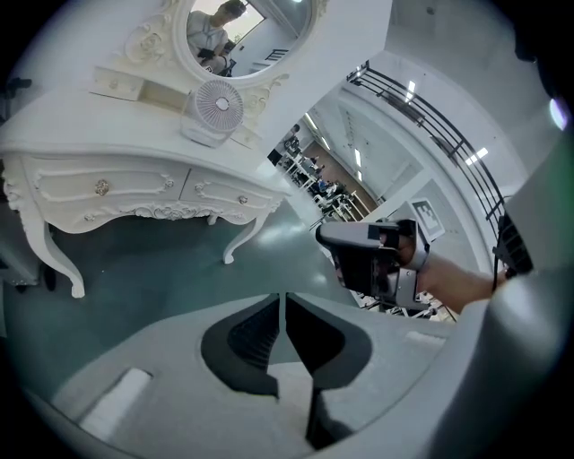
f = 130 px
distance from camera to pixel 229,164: 31.4 centimeters
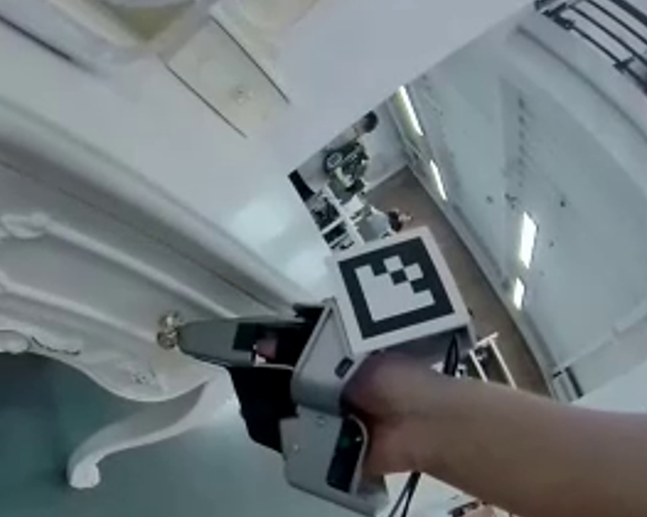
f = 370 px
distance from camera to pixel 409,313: 19.9 centimeters
